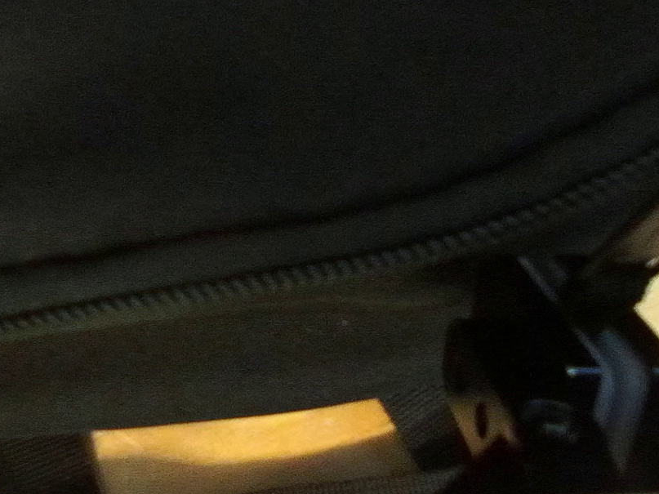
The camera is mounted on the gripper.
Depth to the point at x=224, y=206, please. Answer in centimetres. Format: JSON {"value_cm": 10.7}
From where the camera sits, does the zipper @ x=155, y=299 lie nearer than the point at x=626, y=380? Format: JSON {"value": true}
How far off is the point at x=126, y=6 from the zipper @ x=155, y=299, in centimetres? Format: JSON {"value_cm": 3.7}
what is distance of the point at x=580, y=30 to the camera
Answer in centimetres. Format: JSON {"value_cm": 10.6}
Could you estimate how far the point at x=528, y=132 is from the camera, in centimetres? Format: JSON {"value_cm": 10.8}
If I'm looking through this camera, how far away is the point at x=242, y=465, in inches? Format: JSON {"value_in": 8.3}
